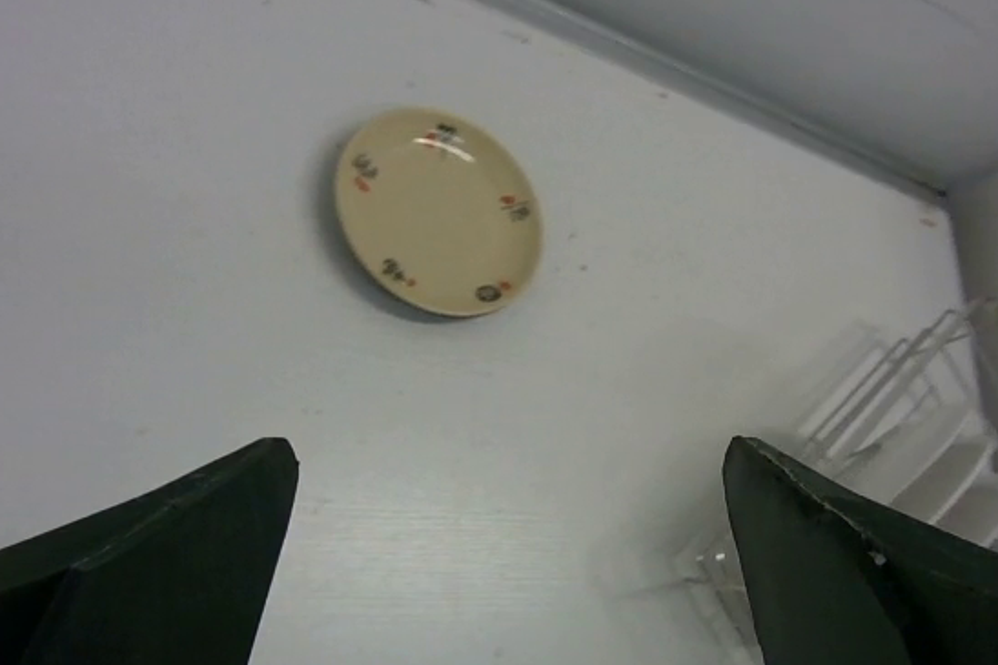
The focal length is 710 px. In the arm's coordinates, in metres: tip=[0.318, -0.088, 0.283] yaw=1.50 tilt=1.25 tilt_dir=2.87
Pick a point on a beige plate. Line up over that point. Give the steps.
Beige plate: pixel (437, 204)
Where the gripper would land: (256, 543)
Error right in the image: about 0.091 m
Error up in the image: about 0.226 m
Image right, in the arm's axes = (cos(yaw), sin(yaw)) = (cos(1.50), sin(1.50)) = (0.071, 0.997)
Image up, in the arm's axes = (-sin(yaw), cos(yaw)) = (-0.997, 0.071)
Move = error right * image right + error up * image up = 0.091 * (0.071, 0.997) + 0.226 * (-0.997, 0.071) = (-0.219, 0.107) m
Goal = tip + move = (0.318, -0.088) + (-0.219, 0.107) = (0.099, 0.019) m
Length of the move = sqrt((-0.219)^2 + 0.107^2) = 0.244 m
Lined up before the move (within 0.02 m)? 0.244 >= 0.02, so no
